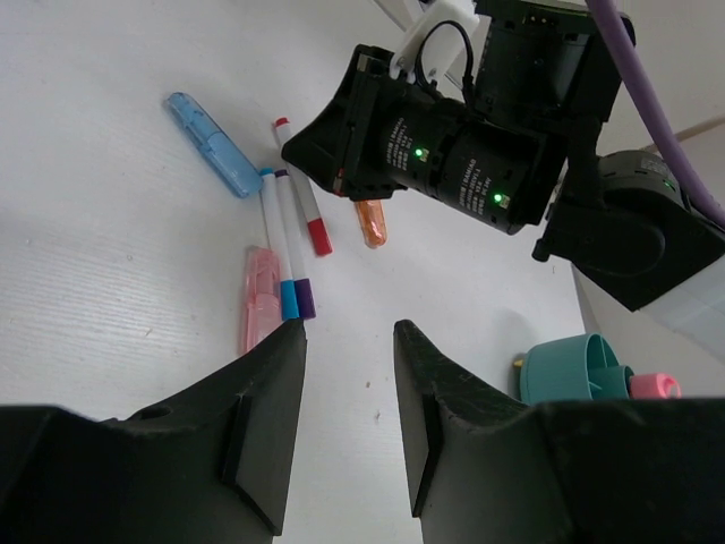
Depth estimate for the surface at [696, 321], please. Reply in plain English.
Looks like 23.4cm.
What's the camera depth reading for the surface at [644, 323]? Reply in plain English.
Its depth is about 82.7cm.
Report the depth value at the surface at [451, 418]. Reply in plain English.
Looks like 6.6cm.
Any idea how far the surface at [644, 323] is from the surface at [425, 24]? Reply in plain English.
About 78.3cm.
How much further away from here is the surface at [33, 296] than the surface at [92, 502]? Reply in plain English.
I'd say 18.0cm.
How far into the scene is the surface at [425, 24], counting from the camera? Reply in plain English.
Depth: 26.3cm.
